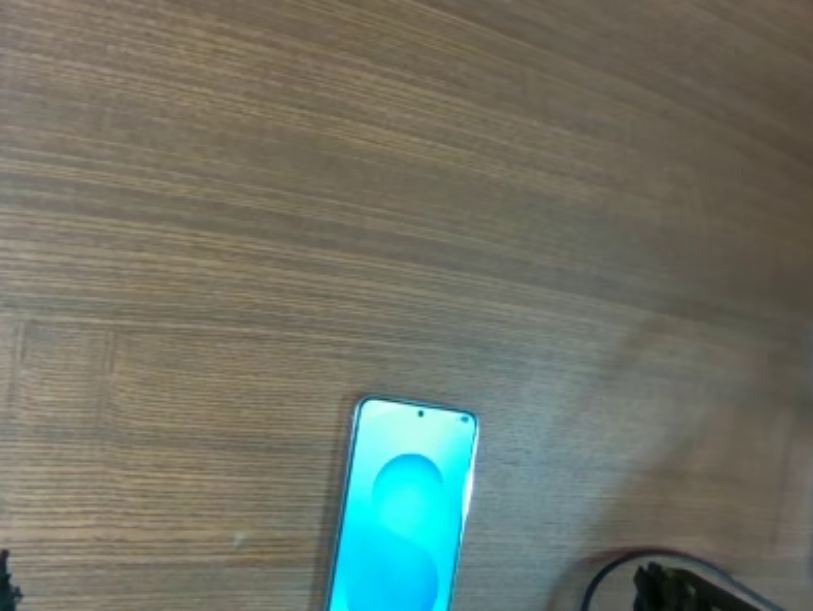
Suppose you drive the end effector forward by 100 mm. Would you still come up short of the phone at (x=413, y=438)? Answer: yep
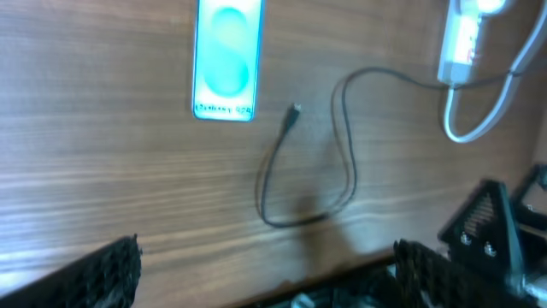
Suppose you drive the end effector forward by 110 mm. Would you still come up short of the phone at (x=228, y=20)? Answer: yep
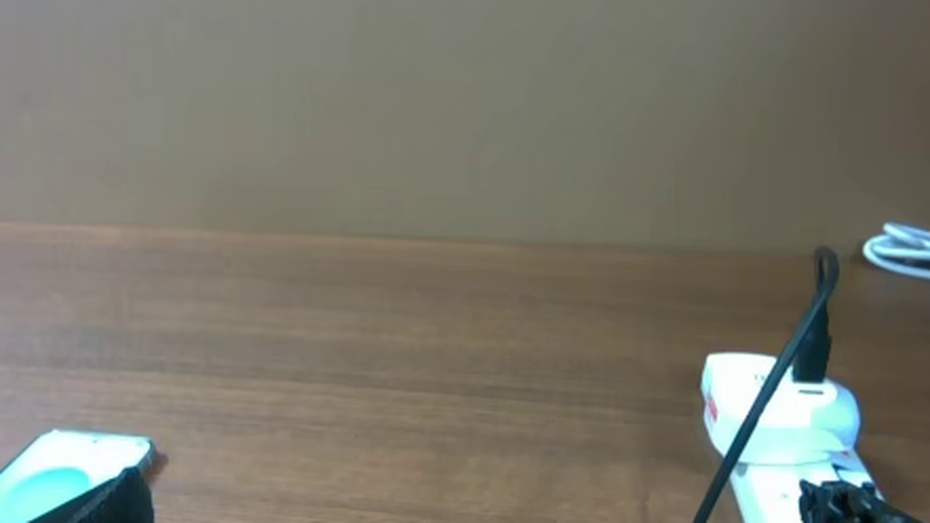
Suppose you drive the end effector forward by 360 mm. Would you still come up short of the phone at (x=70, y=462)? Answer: nope
